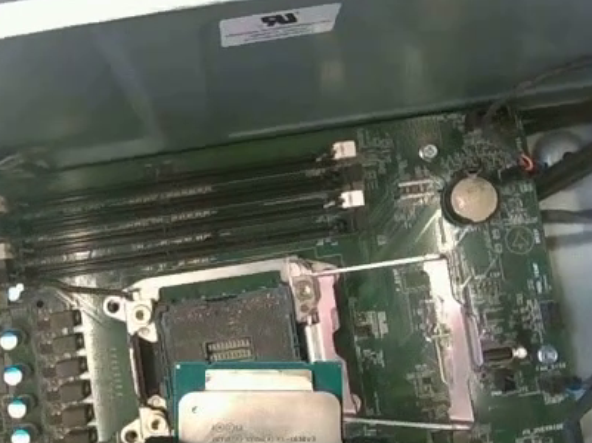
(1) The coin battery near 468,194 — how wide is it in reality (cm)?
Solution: I'd put it at 2.4 centimeters.
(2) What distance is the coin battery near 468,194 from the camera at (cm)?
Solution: The camera is 25.0 centimeters from the coin battery near 468,194.
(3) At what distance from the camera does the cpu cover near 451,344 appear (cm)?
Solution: The cpu cover near 451,344 sits about 25.0 centimeters away.
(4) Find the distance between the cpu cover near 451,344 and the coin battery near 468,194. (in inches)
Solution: About 2.6 inches apart.
